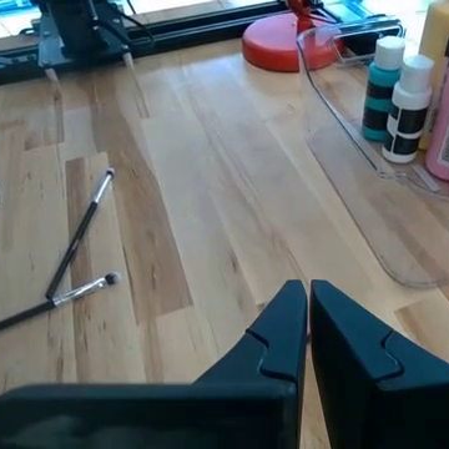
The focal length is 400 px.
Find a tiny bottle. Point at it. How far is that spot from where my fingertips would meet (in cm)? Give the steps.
Where the fingertips would meet: pixel (310, 295), depth ≈ 10.9 cm
Tiny bottle: pixel (410, 99), depth ≈ 36.1 cm
Forward = object depth − fingertip depth = 36.1 − 10.9 = 25.2 cm
Right of the fingertips ≈ 11.5 cm
Down from the fingertips ≈ -13.4 cm
Straight-line distance = √(forward² + right² + down²) = √(25.2² + 11.5² + (-13.4)²) = 30.8 cm
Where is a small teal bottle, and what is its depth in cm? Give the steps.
Position in the image: (388, 55)
Opposite edges: (373, 140), (390, 36)
Span in pixels = √((390 − 373)² + (140 − 36)²) = 105 px
Actual span ≈ 10.4 cm
Distance from the camera = focal length × actual span ÷ span in pixels = 400 × 10.4 ÷ 105 = 39.6 cm
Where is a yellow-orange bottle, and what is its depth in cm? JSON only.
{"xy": [444, 30], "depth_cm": 33.8}
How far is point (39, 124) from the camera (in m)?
0.49
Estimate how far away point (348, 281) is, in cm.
31.8
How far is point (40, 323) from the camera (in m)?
0.30
